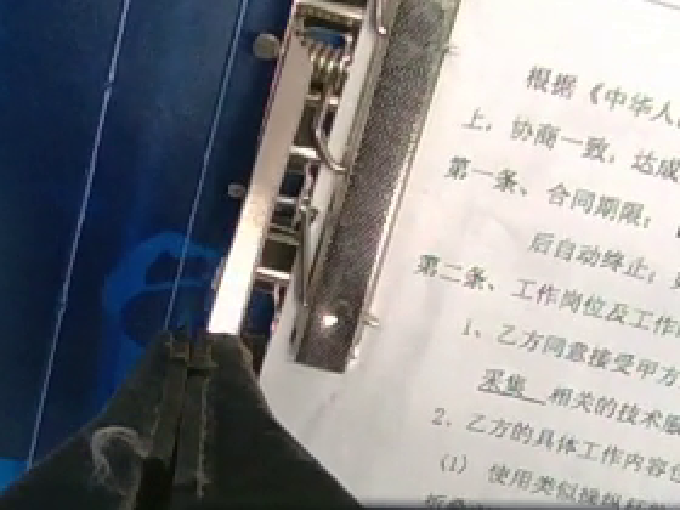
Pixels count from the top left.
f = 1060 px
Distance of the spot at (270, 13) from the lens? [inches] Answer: 6.7 inches
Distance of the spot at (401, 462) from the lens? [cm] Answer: 19.7 centimeters
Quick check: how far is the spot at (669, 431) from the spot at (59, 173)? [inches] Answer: 4.7 inches
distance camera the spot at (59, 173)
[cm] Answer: 17.3 centimeters
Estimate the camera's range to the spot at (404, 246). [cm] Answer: 18.3 centimeters
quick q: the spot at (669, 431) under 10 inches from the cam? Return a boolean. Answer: true
